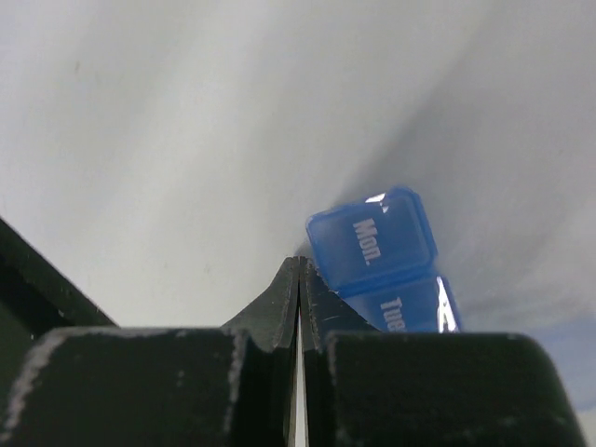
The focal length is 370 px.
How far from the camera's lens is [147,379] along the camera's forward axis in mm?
31

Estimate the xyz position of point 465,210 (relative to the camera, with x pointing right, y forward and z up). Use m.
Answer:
(0.062, 0.138, 0.006)

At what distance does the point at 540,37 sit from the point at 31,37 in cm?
24.1

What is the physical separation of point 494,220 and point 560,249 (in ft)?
0.08

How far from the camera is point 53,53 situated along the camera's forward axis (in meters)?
0.19

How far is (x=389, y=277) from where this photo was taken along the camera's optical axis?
13.6 centimetres

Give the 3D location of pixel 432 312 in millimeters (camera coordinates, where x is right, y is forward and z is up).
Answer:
(48, 133, -32)

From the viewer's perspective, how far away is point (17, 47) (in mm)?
196

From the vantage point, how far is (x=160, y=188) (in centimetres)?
17.7

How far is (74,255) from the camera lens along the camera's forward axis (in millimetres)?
196

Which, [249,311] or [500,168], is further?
[500,168]

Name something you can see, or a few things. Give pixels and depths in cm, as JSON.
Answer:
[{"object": "box", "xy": [372, 244], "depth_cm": 13.7}]

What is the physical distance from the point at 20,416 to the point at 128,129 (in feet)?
0.57

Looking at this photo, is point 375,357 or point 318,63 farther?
point 318,63

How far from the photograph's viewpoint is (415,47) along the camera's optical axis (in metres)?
0.14

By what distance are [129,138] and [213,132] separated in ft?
0.15

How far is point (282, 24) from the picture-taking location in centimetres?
15.4

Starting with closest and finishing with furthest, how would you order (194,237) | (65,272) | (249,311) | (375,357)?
(375,357), (249,311), (194,237), (65,272)
